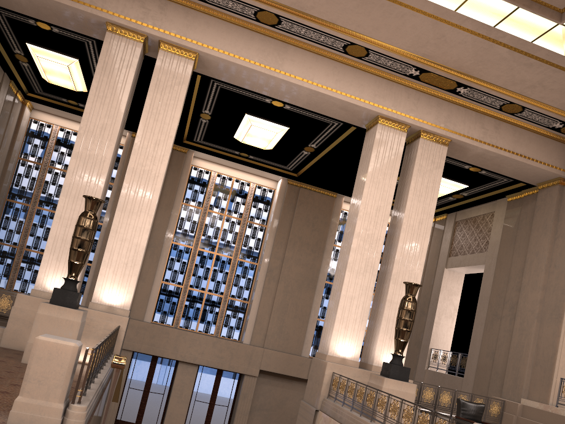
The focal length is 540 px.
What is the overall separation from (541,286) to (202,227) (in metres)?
10.4

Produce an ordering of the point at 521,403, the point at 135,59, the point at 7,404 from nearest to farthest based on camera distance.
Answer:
the point at 7,404 < the point at 135,59 < the point at 521,403

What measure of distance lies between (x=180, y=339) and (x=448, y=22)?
1141 cm

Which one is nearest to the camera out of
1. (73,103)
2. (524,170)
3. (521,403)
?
(521,403)

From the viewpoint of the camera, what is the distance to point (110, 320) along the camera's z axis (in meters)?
9.75

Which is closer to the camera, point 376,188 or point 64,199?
point 64,199

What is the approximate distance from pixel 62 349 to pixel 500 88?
1016 centimetres

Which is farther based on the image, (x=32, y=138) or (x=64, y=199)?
(x=32, y=138)

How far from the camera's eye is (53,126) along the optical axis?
57.3 ft

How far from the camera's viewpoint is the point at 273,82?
459 inches

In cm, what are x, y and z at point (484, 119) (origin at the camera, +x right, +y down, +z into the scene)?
(456, -207, 1245)

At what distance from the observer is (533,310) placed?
12348 millimetres

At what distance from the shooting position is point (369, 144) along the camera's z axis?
1215 cm

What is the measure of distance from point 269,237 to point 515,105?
8701 millimetres

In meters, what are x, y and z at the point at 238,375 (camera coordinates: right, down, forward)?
(-1.42, 5.30, 17.16)

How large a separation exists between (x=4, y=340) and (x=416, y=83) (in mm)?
9649

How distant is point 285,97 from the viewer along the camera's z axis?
40.2ft

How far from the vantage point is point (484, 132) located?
12407mm

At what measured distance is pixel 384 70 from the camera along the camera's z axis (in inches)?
468

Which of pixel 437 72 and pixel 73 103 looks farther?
pixel 73 103

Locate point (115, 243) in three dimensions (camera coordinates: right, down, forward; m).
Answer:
(-3.17, 0.60, 10.26)

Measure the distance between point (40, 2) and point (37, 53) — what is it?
2.69 m

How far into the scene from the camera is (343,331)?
1106 cm
